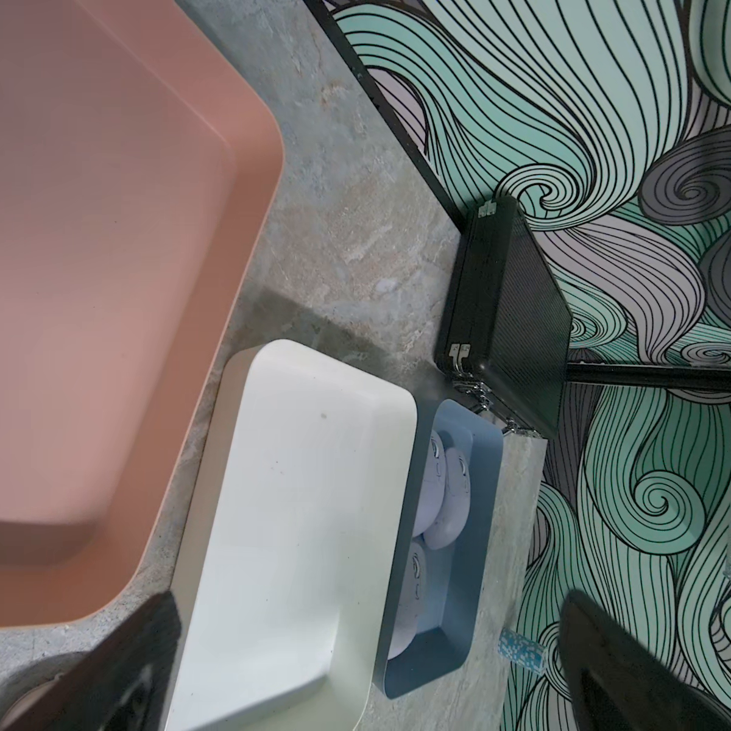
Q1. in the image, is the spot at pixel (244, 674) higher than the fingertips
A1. No.

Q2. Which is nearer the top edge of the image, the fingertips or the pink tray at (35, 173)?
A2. The pink tray at (35, 173) is closer to the top edge than the fingertips.

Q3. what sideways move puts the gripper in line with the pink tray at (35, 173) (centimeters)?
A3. 15.6 cm to the left.

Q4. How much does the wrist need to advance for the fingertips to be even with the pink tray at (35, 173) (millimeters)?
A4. 149 mm more.

